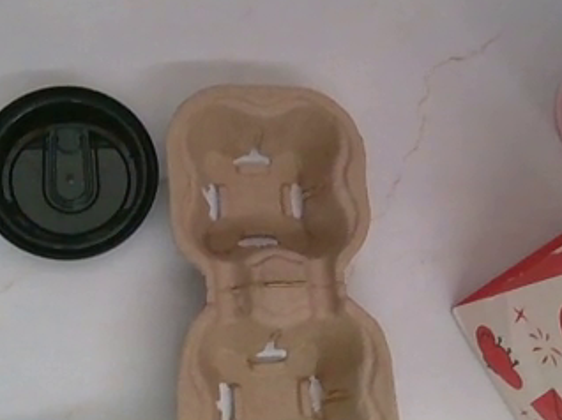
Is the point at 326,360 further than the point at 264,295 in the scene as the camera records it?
Yes

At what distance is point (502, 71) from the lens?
45.6 cm

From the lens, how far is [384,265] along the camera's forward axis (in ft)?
1.315

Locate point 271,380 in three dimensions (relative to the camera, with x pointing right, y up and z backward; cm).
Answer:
(-0.5, -9.0, -36.6)

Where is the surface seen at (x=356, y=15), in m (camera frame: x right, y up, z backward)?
(0.048, 0.124, -0.444)

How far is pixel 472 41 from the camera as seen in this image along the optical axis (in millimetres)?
457

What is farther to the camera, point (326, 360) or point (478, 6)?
point (478, 6)

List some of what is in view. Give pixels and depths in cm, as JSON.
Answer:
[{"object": "loose black lid", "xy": [66, 172], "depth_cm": 36.9}]

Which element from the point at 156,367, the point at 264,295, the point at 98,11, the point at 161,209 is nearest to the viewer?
the point at 264,295

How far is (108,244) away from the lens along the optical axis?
355 mm

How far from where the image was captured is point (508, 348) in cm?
35.7

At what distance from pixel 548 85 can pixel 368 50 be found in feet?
0.415

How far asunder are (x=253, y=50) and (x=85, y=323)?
0.615 feet

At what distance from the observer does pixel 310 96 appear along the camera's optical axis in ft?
1.217

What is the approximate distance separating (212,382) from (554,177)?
0.254 m

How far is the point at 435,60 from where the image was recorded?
1.466 ft

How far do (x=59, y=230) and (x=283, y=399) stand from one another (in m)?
0.147

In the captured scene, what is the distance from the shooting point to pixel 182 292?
37.2 cm
